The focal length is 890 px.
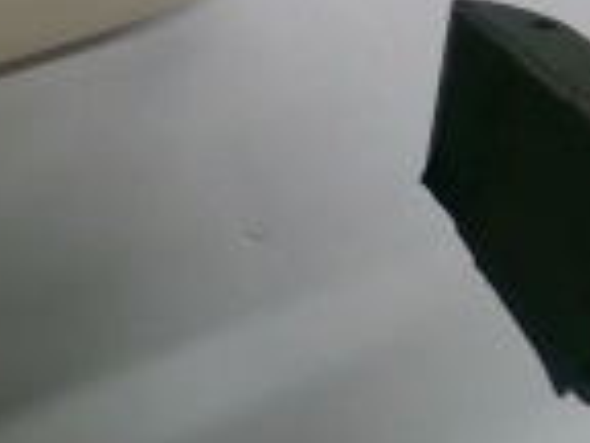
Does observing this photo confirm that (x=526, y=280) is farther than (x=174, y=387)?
No

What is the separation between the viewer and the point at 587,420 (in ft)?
0.506

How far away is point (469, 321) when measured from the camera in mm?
154

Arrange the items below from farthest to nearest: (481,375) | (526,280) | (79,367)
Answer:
(481,375)
(79,367)
(526,280)

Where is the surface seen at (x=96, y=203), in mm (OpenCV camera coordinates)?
(-32, -3, 139)

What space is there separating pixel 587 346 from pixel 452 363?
6.1 cm

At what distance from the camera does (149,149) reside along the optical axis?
145 millimetres

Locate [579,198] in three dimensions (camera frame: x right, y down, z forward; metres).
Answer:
(0.026, -0.002, 0.088)

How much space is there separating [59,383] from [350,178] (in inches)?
2.38

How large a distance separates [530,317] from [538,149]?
1.7 cm

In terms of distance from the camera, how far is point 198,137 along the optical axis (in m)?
0.149

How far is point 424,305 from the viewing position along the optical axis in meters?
0.152

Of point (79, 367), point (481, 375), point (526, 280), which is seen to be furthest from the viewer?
point (481, 375)

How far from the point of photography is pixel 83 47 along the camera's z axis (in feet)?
0.489

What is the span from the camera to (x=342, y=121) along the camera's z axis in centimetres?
16.1

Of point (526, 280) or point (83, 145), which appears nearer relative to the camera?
point (526, 280)

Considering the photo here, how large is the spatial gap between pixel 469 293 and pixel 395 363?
1.9 centimetres

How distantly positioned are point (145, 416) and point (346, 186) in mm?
52

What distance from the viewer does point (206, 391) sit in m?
0.134

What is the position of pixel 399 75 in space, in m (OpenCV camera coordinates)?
(0.019, -0.027, 0.169)

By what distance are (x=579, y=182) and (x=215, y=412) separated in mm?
67

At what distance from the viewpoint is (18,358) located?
0.126 meters
